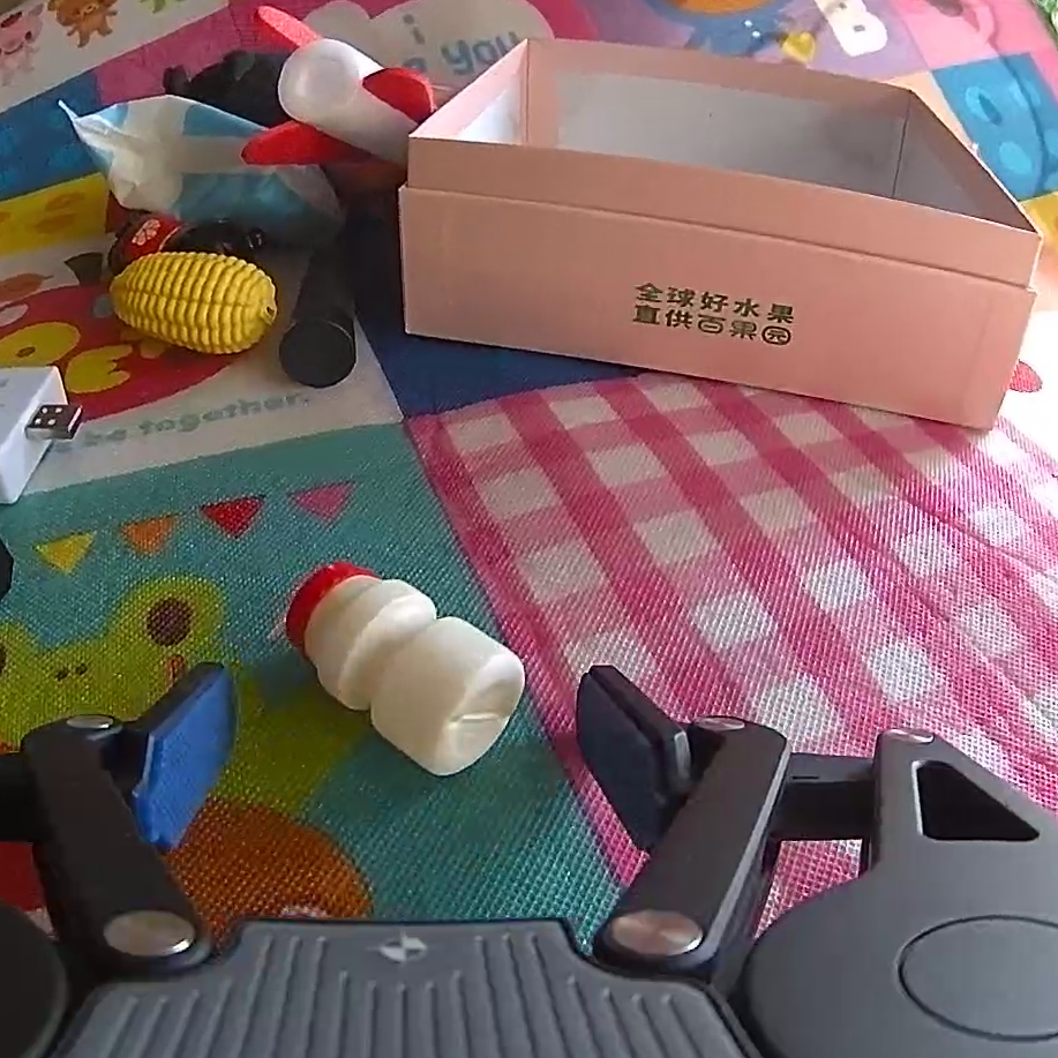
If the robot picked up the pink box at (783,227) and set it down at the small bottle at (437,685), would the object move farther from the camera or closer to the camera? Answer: closer
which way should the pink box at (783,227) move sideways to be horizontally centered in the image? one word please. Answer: left
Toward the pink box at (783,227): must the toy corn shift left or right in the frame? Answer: right
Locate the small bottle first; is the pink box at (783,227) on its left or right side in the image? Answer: right
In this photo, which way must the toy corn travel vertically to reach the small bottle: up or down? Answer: down
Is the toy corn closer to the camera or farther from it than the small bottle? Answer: farther
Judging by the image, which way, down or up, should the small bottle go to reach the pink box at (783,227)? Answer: up
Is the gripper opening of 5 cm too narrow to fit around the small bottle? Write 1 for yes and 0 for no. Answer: 0
